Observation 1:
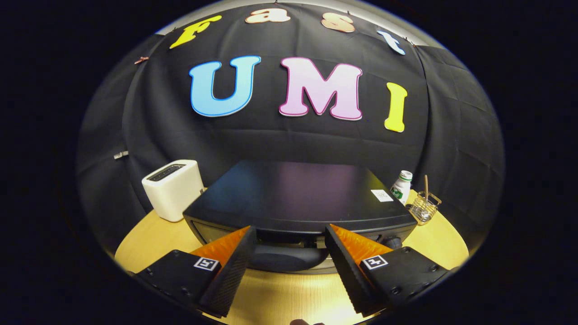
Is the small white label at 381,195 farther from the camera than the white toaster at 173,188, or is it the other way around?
the white toaster

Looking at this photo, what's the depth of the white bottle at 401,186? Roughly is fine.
32 cm

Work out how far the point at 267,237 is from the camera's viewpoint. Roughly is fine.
14 cm

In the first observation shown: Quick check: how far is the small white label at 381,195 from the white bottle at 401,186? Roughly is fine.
18 cm

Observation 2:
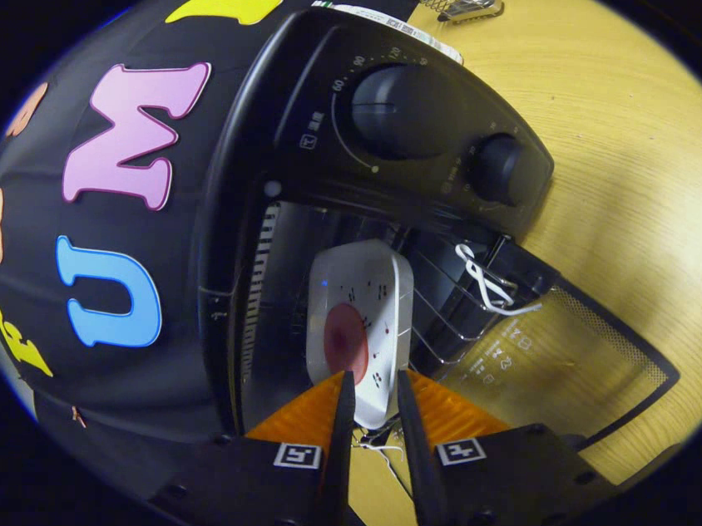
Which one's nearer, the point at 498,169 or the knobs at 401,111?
the knobs at 401,111

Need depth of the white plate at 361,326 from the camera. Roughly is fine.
19 cm

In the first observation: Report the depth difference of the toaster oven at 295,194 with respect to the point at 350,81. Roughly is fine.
-32 cm

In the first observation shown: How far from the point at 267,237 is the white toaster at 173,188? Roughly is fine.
35 cm

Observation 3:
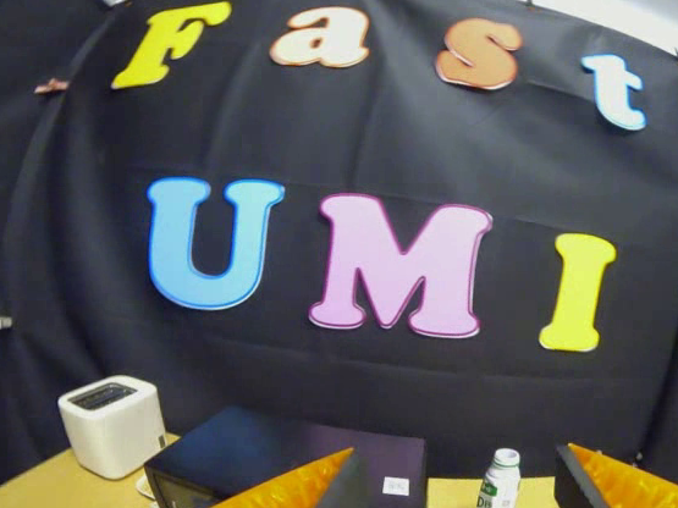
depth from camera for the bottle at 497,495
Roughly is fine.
46 cm

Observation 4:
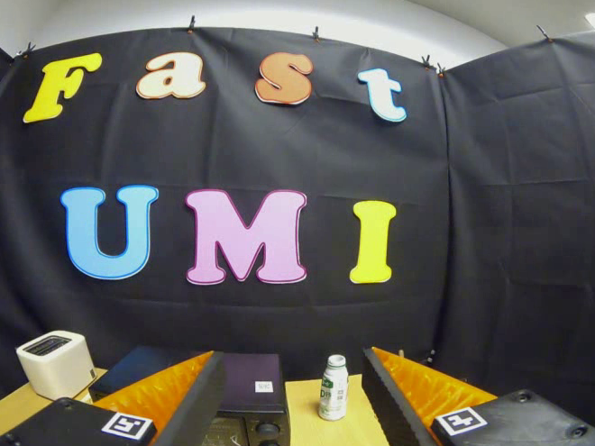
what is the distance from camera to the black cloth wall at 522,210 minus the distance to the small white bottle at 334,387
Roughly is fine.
31 cm

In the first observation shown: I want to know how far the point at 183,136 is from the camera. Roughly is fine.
55 cm

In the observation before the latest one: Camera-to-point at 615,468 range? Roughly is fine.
9 cm

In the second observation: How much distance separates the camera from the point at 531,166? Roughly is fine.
10 cm

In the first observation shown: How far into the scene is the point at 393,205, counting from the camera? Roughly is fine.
18 cm

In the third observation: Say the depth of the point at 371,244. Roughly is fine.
89 cm

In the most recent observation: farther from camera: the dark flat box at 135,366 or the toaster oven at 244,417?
the dark flat box

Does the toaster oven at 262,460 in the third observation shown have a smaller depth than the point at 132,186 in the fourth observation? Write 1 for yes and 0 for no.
1

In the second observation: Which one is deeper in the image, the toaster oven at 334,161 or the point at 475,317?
the point at 475,317

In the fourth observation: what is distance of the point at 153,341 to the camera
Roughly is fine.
79 cm

